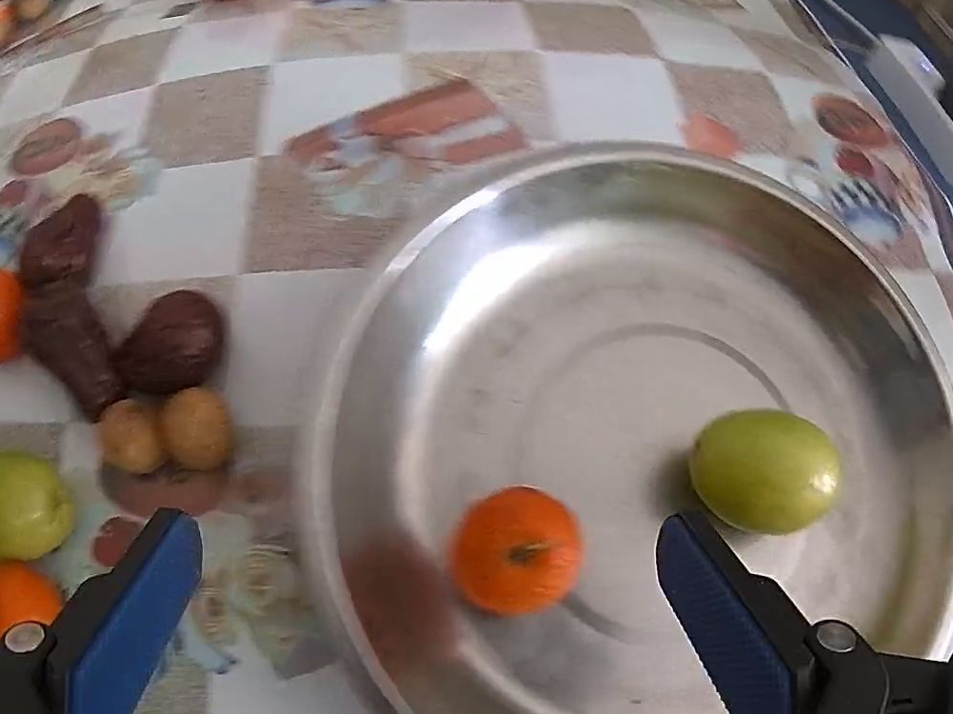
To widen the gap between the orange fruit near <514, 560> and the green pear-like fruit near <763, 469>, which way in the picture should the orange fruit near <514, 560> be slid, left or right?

Left

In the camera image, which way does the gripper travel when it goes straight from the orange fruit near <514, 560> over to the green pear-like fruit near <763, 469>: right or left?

Right

